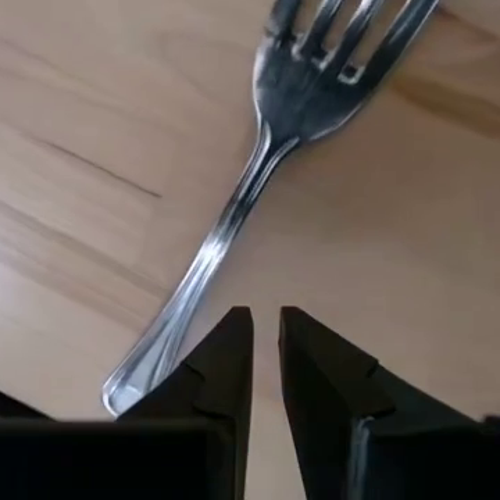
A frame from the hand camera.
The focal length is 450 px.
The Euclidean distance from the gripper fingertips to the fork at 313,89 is 6 centimeters.
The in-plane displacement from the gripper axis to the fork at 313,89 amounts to 1 centimeter to the right and 5 centimeters up.
